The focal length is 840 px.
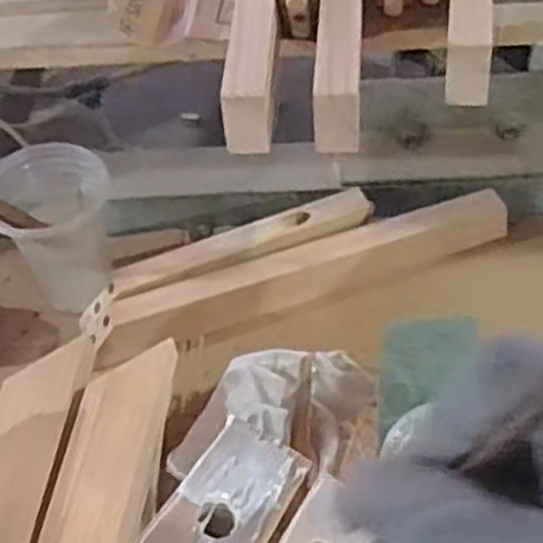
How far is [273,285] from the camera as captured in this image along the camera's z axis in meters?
0.809

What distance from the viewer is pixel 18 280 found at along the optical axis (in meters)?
0.899

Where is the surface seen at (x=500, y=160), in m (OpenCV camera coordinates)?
(0.241, -0.116, 0.884)

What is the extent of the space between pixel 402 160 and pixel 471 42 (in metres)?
0.313

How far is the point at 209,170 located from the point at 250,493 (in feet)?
2.236

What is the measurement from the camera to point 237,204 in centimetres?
90.6

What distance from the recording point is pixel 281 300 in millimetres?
812

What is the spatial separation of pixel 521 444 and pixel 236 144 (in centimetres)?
41.7

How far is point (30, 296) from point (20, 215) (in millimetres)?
135

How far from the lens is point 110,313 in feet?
2.617

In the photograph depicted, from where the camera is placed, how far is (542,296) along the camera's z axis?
2.575ft

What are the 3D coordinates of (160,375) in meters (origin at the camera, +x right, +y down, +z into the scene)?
(-0.085, 0.080, 0.639)

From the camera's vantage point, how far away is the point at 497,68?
0.874 m

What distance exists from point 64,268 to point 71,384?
202mm

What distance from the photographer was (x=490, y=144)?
2.938 ft

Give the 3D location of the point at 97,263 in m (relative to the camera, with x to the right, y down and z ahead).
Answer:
(-0.174, -0.007, 0.837)

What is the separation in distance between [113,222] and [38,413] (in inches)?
12.86

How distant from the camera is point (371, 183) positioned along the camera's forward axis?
34.85 inches
